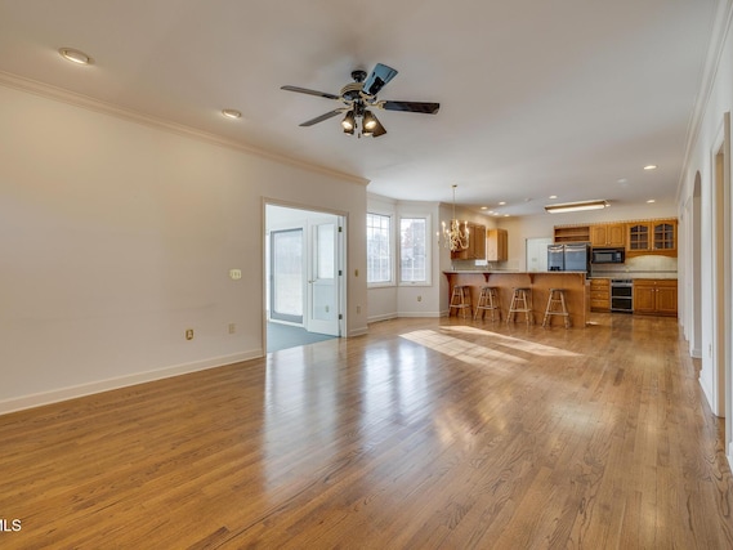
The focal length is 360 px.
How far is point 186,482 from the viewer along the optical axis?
1.99 m

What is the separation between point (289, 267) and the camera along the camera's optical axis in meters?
7.52

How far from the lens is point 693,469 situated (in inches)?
82.2

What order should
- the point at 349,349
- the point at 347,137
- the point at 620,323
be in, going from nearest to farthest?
the point at 347,137 → the point at 349,349 → the point at 620,323

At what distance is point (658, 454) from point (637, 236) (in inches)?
329

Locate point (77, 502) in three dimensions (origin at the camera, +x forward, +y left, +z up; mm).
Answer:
(1823, 1443, -1140)

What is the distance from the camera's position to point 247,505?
1.80 m

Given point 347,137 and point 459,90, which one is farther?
point 347,137

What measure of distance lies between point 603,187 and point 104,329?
8.08m

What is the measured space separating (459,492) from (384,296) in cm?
611

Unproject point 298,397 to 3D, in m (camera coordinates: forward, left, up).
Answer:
(3.29, 0.61, -1.10)

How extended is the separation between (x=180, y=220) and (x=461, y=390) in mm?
3395

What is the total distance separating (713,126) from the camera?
280 cm

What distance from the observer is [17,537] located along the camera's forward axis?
5.19ft

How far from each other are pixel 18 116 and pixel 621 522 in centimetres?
486

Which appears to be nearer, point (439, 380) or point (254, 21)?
point (254, 21)

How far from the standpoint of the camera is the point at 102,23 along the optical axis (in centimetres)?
229

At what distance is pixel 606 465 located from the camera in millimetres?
2135

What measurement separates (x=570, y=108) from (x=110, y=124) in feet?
14.4

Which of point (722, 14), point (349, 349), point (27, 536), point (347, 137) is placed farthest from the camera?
point (349, 349)

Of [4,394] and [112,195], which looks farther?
[112,195]

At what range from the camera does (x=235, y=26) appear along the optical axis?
2.32 metres

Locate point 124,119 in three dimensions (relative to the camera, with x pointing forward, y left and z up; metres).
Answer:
(3.53, 2.35, 1.51)
